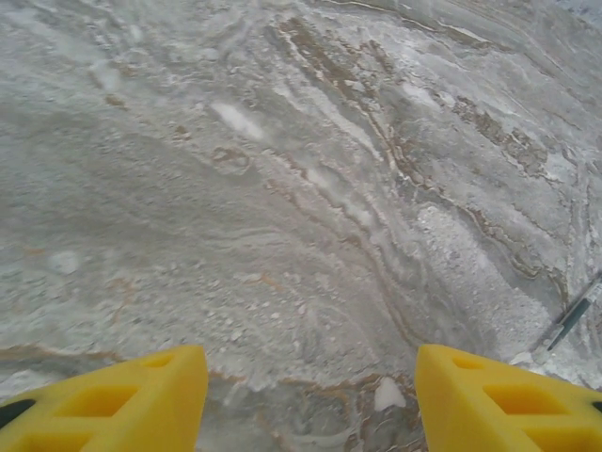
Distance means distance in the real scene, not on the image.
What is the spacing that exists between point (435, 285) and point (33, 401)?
0.750 ft

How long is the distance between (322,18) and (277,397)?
251 millimetres

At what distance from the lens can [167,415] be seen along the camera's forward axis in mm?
71

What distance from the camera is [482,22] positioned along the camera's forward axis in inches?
14.34

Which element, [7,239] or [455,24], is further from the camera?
[455,24]

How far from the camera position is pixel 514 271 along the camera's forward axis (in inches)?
11.30

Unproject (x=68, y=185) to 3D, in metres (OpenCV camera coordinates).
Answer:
(-0.108, -0.019, 0.166)

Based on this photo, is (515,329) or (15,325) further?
(515,329)

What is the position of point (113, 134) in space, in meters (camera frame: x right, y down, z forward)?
(-0.095, -0.045, 0.181)

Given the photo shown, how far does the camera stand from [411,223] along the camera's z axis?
0.827 feet

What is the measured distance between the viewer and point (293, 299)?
0.200m

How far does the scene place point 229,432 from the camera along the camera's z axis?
0.169 metres

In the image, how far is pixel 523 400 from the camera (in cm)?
7.0

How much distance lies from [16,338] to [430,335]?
8.48 inches

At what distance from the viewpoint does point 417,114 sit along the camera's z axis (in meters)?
0.284

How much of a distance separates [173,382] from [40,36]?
0.627ft

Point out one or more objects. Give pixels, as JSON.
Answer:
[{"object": "thin cable", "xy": [569, 324]}]

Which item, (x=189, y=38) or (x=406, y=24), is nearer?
(x=189, y=38)
